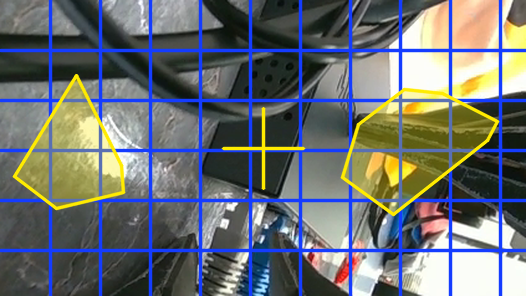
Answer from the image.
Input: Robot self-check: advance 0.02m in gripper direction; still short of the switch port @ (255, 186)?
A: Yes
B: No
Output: B: No
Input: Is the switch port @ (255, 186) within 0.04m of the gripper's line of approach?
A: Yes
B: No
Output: A: Yes
